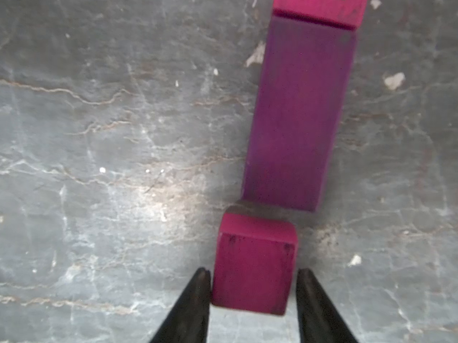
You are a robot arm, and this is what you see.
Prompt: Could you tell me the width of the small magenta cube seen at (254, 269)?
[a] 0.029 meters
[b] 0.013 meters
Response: a

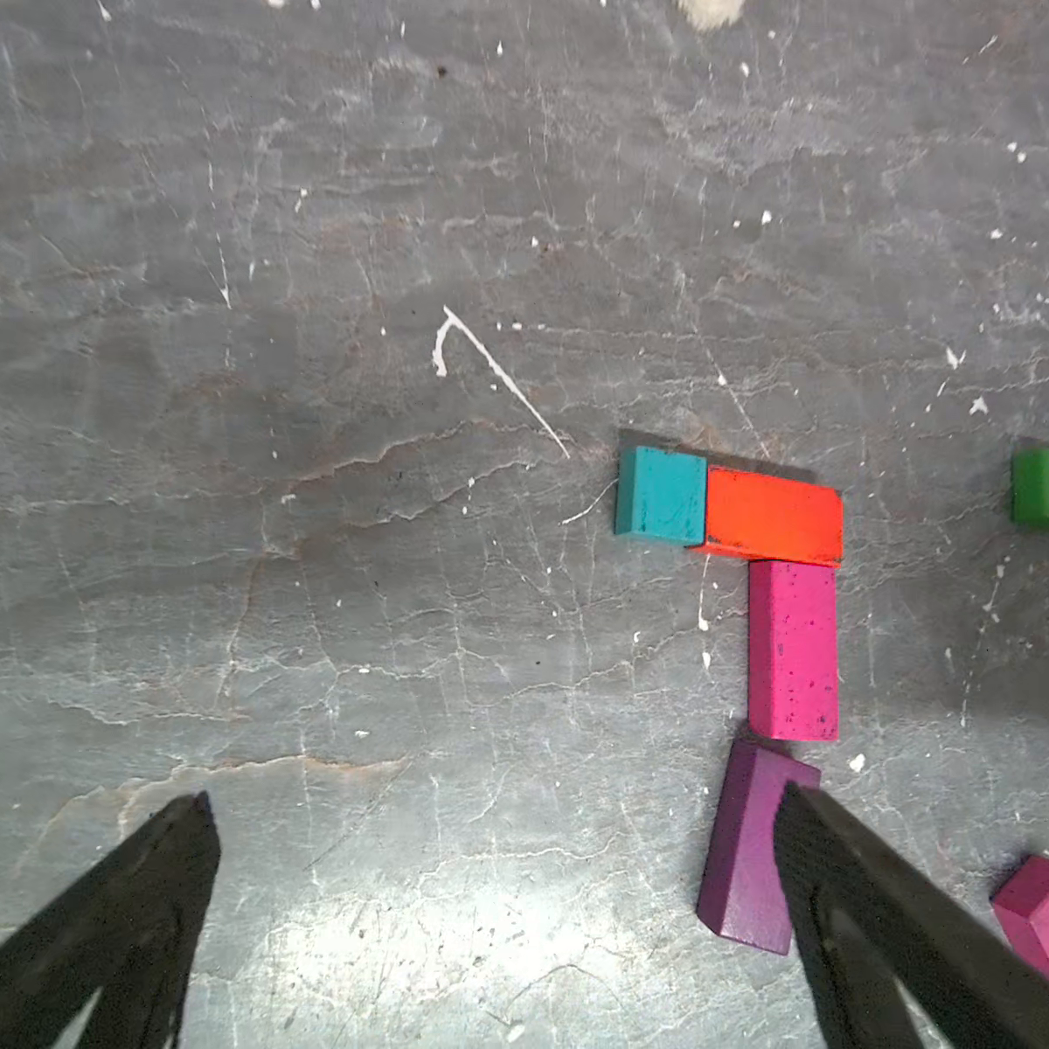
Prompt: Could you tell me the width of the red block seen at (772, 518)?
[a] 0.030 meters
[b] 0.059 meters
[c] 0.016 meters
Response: a

